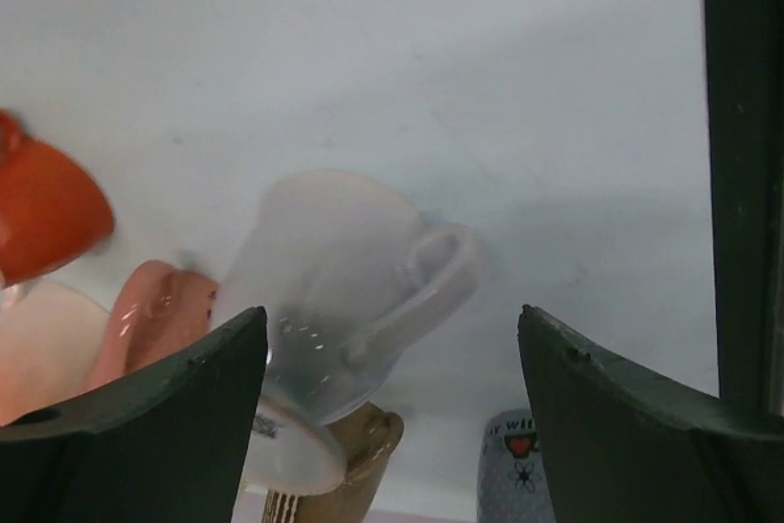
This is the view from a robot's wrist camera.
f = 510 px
(1) In this photo, is the orange textured mug near 43,213 on the left or the right side of the gripper?
Options: left | right
Solution: left
(2) In the frame, is the handle near 11,137 left or right of the gripper jaws?
Options: left | right
Solution: left
